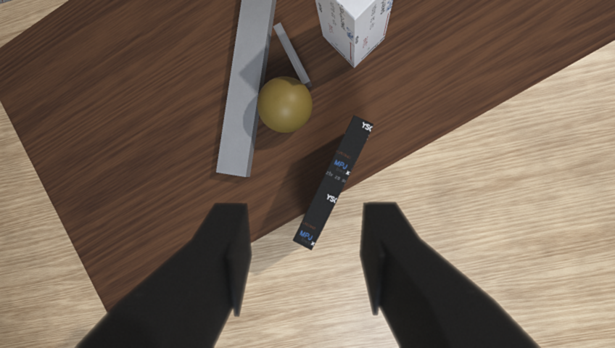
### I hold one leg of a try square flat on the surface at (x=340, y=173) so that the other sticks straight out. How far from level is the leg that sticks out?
90°

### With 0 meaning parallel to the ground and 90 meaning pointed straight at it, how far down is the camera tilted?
83°

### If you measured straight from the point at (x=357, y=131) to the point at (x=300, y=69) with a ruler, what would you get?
113mm

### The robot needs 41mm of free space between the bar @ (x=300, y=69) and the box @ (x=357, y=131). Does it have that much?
yes

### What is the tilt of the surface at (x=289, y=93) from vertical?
66°

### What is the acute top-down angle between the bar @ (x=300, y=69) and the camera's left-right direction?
63°

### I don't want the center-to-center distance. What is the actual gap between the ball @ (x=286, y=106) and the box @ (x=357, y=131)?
44mm

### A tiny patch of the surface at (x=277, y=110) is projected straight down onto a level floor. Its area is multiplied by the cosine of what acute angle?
23°

